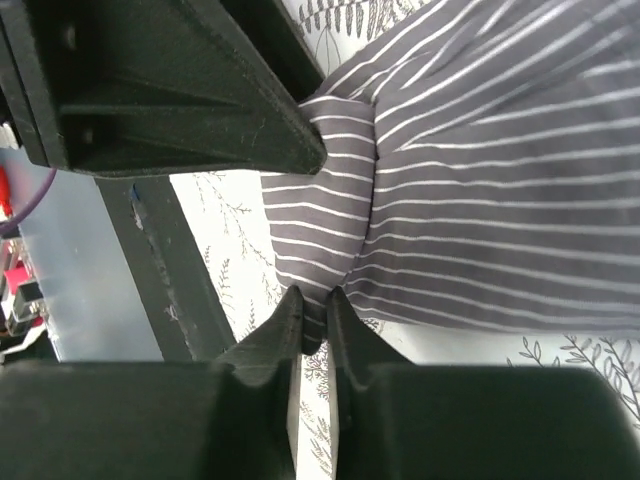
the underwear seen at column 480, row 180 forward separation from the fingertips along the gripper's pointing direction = 1.1 cm
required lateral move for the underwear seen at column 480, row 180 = Right
